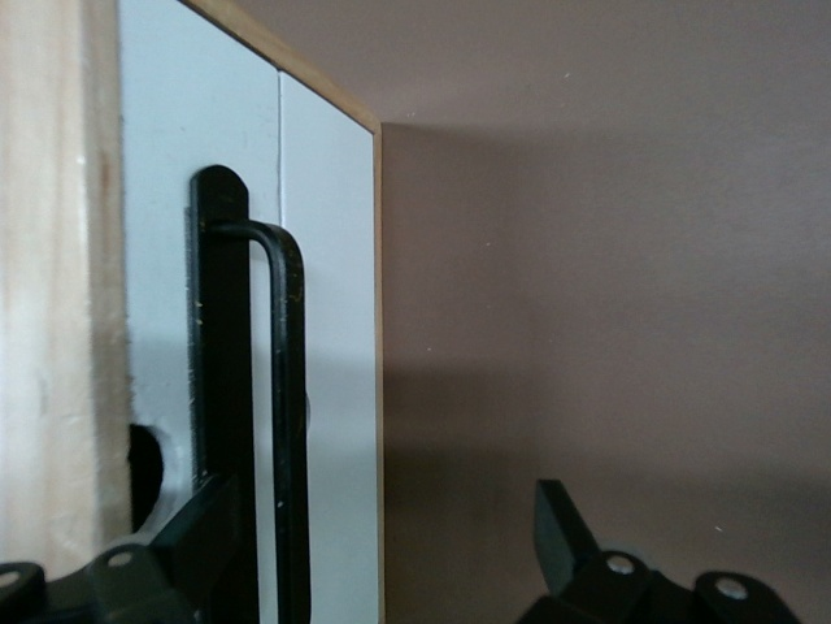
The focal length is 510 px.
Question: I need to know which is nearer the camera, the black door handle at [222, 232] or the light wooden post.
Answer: light wooden post

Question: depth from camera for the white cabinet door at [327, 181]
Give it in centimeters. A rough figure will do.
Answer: 27

